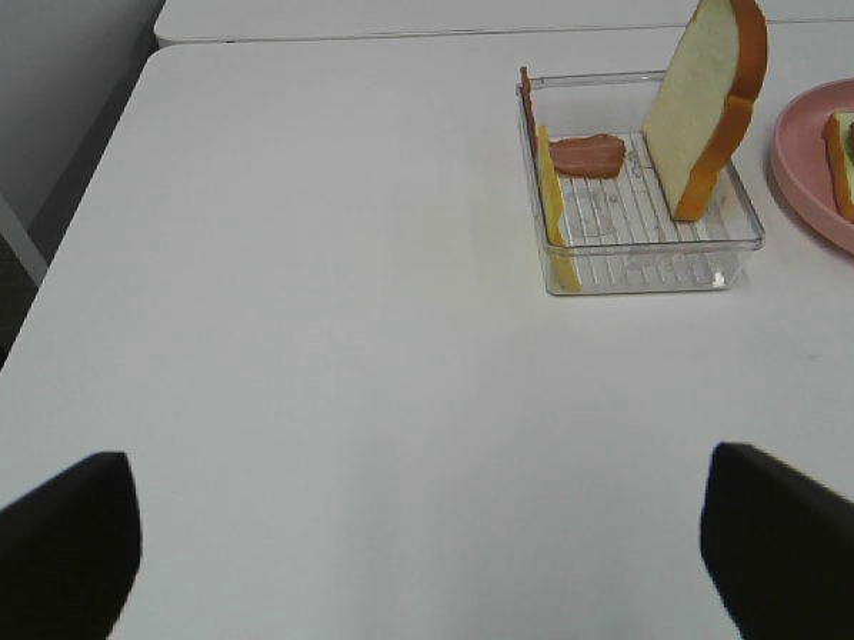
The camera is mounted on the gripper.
Q1. You're trying to reach the bread slice at x=700, y=113. Move left or right?
A1. right

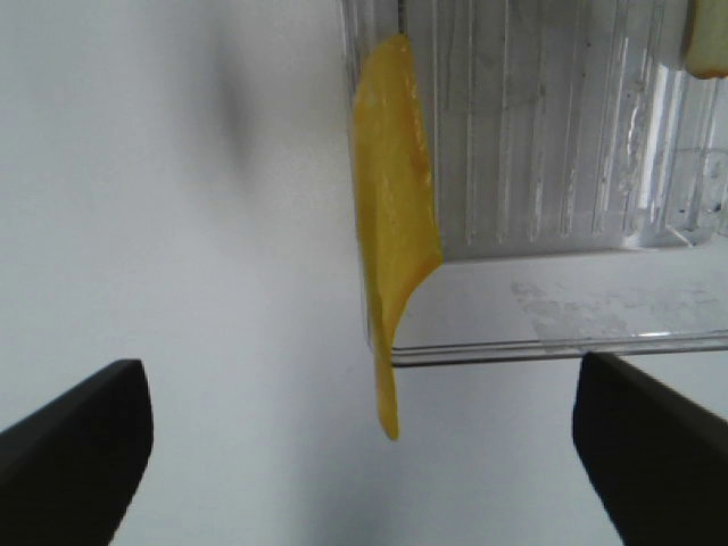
Q2. You're trying to reach the bread slice at x=706, y=61. Move left or right?
A2. right

